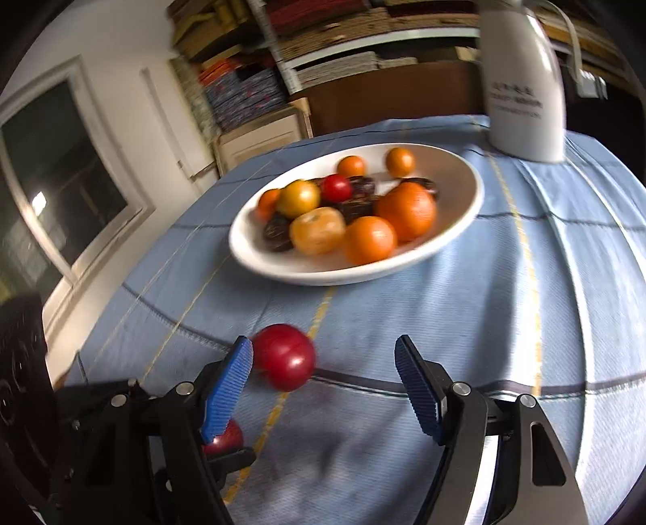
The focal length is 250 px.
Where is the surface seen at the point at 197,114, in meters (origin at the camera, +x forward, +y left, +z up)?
(1.152, 0.785, 0.998)

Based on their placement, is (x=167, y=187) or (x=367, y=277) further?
(x=167, y=187)

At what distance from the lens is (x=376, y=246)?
15.8cm

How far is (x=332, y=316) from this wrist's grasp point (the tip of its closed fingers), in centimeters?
4.7

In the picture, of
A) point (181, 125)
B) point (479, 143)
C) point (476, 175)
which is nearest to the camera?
point (476, 175)

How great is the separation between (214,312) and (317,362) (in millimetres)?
126

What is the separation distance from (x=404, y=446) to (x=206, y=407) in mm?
96

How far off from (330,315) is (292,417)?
77 millimetres

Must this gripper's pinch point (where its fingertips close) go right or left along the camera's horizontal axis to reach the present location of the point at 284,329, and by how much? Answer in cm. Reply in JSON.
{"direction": "left", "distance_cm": 2.4}

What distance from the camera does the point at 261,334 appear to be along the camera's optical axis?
0.138 meters

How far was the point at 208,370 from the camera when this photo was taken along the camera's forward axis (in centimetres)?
8.8

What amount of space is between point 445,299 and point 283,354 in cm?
10.9

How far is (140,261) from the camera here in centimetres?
40.7

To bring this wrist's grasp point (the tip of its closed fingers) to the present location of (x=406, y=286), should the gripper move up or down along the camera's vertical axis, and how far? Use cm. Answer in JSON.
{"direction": "up", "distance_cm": 2.8}

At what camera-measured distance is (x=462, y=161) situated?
20.9 cm

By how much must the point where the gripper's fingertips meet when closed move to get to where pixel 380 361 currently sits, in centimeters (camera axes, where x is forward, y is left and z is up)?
(1.1, -3.2, -1.5)

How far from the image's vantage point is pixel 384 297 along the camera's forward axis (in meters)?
0.172

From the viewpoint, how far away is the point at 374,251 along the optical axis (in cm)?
15.9

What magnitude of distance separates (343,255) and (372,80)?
3.530 feet

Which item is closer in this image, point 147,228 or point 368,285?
point 368,285

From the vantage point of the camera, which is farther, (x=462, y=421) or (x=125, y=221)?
(x=125, y=221)

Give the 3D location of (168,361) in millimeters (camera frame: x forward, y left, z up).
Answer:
(196, 152, -83)

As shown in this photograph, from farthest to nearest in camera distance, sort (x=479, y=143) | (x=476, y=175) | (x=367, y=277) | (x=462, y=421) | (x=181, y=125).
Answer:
1. (x=181, y=125)
2. (x=479, y=143)
3. (x=476, y=175)
4. (x=367, y=277)
5. (x=462, y=421)

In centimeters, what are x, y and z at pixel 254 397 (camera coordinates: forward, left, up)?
(14.8, 4.7, -8.2)

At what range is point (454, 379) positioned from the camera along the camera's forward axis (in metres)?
0.115

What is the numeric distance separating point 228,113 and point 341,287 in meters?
1.577

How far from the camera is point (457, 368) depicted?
0.119 metres
